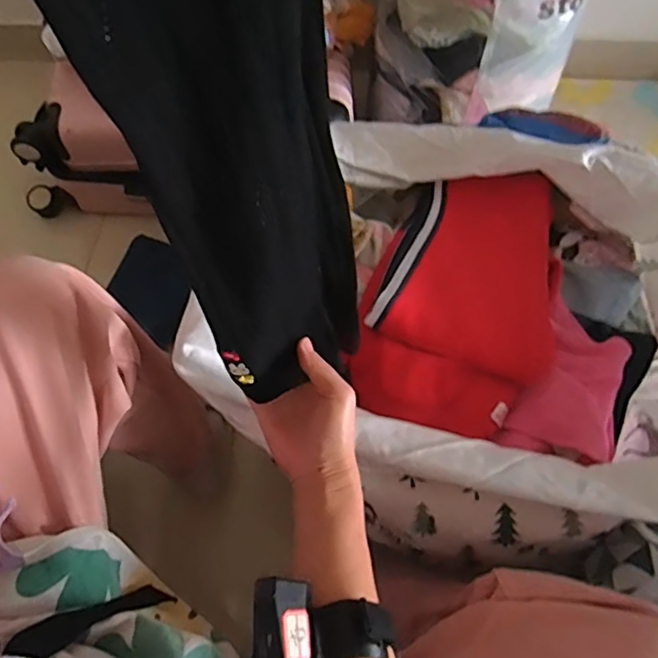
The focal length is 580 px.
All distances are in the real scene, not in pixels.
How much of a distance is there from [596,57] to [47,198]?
3.915 ft

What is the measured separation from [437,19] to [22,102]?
0.964m

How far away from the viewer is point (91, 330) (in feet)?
1.798

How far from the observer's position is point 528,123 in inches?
29.55

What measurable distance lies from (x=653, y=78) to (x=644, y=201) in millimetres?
856

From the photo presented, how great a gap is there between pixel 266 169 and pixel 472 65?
0.738 m

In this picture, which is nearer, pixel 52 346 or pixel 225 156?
pixel 225 156

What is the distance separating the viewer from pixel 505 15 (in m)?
0.835

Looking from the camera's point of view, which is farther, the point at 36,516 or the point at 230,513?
the point at 230,513

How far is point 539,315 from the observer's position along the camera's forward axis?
0.613m

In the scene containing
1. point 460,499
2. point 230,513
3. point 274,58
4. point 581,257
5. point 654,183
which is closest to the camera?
point 274,58

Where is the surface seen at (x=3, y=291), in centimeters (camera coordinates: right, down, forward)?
(-29.0, -3.4, 50.5)

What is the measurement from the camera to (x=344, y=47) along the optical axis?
104.9 centimetres

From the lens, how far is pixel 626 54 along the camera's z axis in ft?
4.270

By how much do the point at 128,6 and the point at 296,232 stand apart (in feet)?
0.519

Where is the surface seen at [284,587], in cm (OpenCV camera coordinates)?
(-2.8, 16.1, 36.2)

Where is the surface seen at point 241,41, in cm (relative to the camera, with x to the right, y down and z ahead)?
(-3.5, -11.5, 23.3)

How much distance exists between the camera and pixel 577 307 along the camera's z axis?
29.37 inches

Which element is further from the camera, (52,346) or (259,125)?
(52,346)

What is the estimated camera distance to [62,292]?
20.78 inches

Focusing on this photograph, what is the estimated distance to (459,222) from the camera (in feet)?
2.365

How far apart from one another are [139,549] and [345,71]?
100.7 cm

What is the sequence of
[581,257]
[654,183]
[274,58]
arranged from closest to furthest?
[274,58], [654,183], [581,257]
